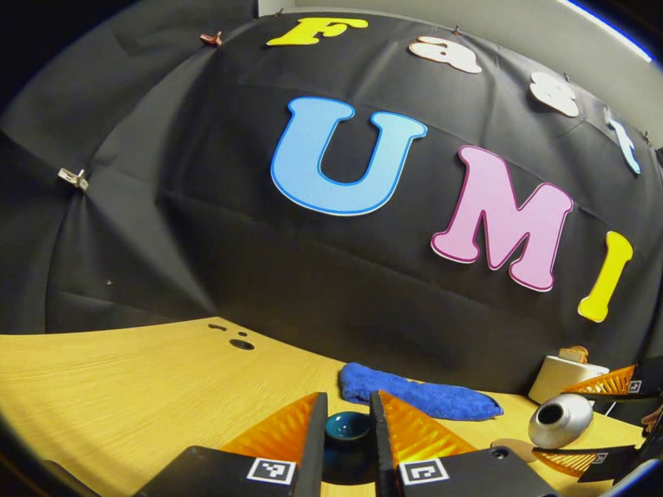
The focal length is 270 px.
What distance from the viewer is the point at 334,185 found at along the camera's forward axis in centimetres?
58.3

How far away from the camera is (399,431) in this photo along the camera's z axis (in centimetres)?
8.4

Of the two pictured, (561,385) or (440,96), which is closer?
(561,385)

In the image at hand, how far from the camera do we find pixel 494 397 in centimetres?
50.8

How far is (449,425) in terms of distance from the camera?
333 millimetres

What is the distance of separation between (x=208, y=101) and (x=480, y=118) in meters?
0.764

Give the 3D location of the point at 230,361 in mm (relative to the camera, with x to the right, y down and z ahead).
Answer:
(-186, 224, 415)

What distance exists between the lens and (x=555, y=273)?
20.18 inches

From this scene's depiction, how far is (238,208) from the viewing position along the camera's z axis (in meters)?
0.608

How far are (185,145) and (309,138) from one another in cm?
34.4

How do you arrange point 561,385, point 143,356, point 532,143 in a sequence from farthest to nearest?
point 532,143 > point 561,385 > point 143,356

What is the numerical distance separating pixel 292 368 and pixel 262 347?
0.367 ft

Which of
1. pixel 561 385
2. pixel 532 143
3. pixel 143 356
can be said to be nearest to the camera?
pixel 143 356

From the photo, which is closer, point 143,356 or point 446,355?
point 143,356

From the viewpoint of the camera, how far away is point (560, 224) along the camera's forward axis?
0.510 metres

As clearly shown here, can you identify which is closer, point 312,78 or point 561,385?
point 561,385

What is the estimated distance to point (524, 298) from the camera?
1.738ft

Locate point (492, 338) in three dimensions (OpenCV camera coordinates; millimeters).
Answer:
(403, 249, 544)

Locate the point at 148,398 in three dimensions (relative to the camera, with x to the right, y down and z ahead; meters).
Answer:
(-0.213, 0.181, 0.202)

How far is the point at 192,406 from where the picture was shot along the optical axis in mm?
227

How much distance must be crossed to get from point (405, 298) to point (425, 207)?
0.792ft

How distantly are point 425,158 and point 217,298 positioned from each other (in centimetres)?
65.5

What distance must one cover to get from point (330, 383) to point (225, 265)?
1.304 feet
